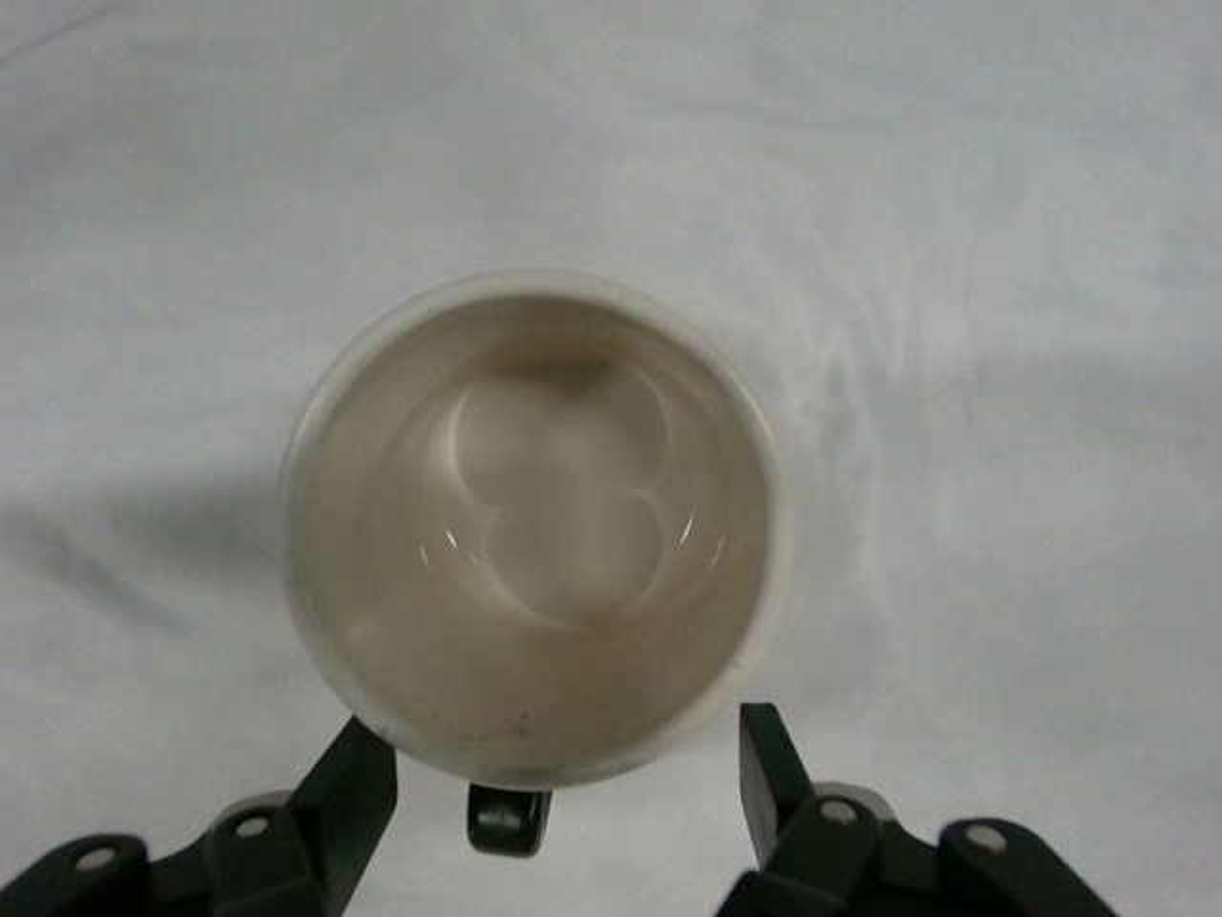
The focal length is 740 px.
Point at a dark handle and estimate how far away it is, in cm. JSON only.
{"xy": [510, 816], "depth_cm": 16.9}
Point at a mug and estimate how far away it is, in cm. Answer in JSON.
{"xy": [535, 516], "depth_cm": 19.4}
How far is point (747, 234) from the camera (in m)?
0.20
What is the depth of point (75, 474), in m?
0.21
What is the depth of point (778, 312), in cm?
20.3
